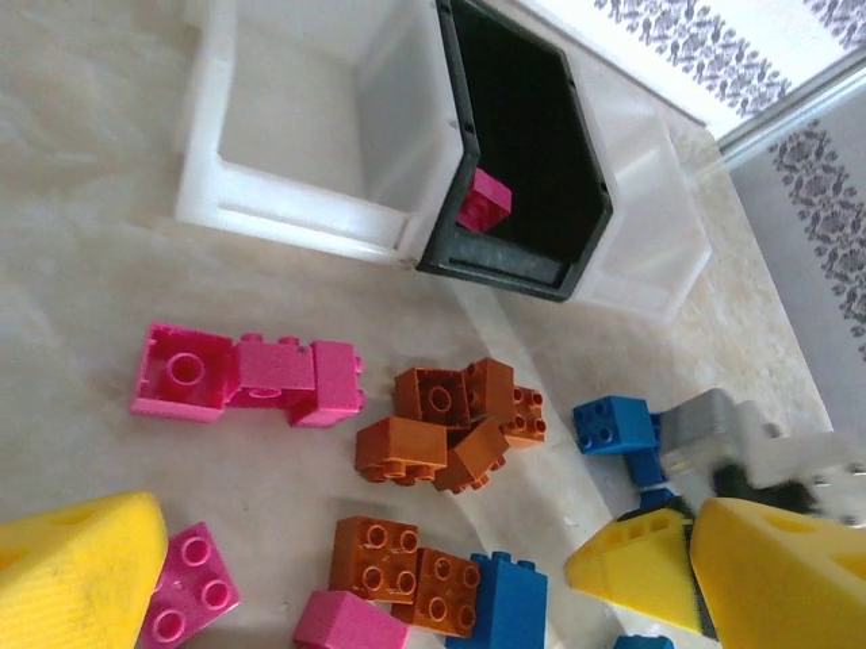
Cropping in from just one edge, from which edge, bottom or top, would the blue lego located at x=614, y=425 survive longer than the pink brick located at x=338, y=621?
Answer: bottom
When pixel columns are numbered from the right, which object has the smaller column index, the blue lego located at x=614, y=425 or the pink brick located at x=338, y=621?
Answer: the blue lego
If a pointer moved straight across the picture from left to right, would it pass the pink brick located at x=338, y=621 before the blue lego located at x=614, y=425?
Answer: yes
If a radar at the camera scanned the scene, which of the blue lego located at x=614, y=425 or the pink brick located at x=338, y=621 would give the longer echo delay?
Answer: the blue lego
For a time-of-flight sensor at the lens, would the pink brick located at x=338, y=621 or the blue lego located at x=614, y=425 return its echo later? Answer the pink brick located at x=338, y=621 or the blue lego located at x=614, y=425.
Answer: the blue lego
